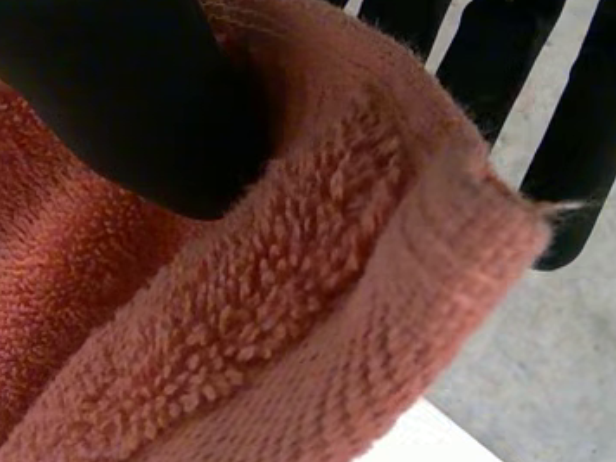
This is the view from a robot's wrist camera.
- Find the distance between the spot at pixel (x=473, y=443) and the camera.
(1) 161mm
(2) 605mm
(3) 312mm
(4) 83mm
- (2) 605mm
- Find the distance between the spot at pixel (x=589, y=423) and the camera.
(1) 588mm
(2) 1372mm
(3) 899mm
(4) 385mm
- (1) 588mm
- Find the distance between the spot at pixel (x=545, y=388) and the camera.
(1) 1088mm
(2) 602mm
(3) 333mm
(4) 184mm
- (2) 602mm
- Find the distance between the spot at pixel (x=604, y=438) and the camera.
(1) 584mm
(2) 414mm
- (1) 584mm
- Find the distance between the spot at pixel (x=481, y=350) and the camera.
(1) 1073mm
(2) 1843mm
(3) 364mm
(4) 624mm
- (4) 624mm
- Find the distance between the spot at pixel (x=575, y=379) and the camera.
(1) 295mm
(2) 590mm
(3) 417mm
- (2) 590mm
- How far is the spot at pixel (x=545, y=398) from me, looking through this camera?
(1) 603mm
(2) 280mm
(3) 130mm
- (1) 603mm
